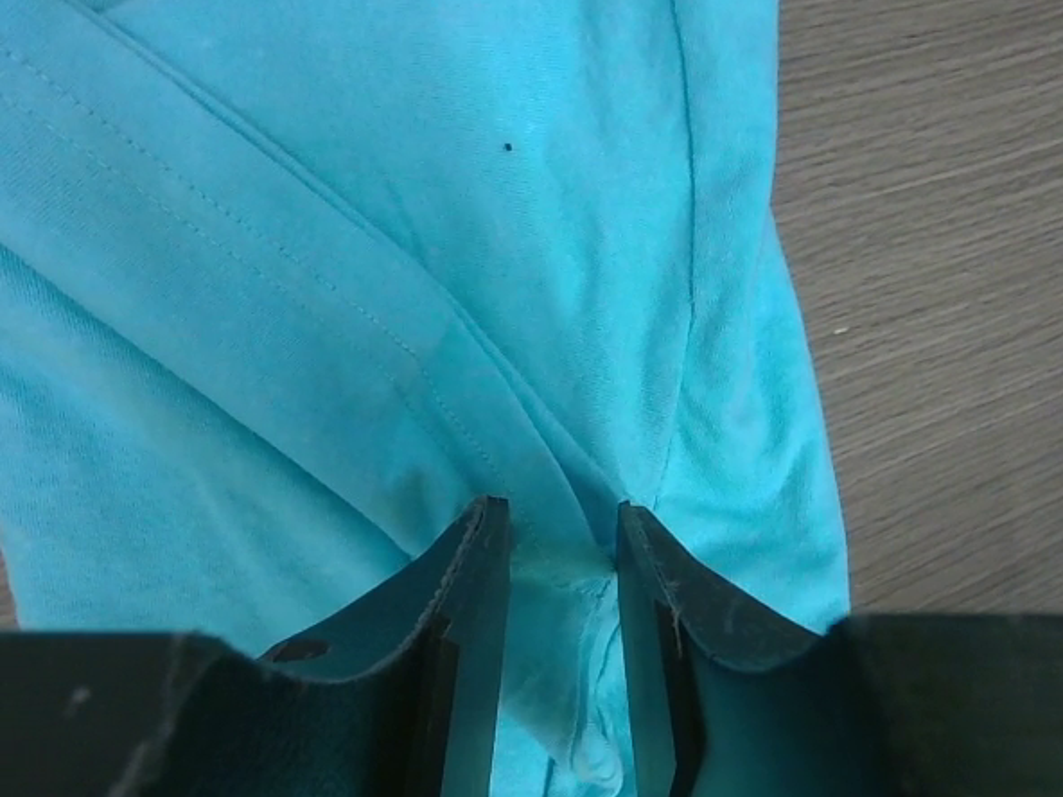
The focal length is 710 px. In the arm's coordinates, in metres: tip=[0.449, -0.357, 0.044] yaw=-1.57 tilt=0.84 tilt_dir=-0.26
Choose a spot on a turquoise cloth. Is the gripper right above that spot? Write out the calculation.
Turquoise cloth: at (361, 262)
Going straight down, the gripper lands at: (559, 513)
Gap right in the picture ≈ -0.040 m
Gap up in the picture ≈ 0.051 m
Picture right, in the arm's axes = (cos(yaw), sin(yaw)) = (cos(-1.57), sin(-1.57)) = (0.001, -1.000)
Picture up, in the arm's axes = (-sin(yaw), cos(yaw)) = (1.000, 0.001)
Move = gap right · picture right + gap up · picture up = -0.040 · (0.001, -1.000) + 0.051 · (1.000, 0.001) = (0.051, 0.040) m
Goal = tip + move = (0.449, -0.357) + (0.051, 0.040) = (0.500, -0.317) m
Length of the move = √(0.051² + 0.040²) = 0.065 m
Lined up (within 0.02 m)? 0.065 ≥ 0.02, so no
